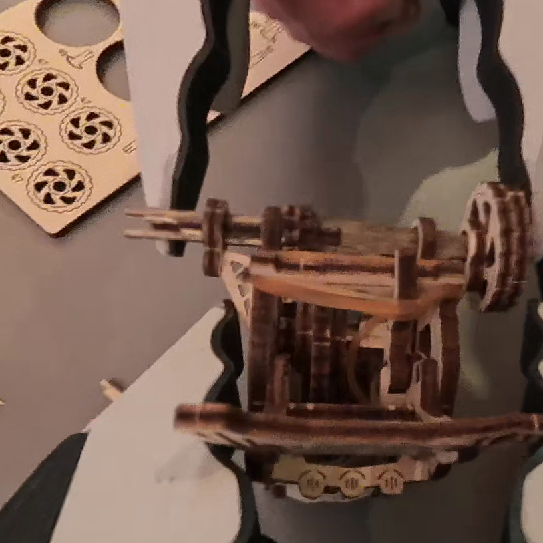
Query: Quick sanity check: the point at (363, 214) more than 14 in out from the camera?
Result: no
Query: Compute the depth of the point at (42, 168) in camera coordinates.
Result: about 0.230 m
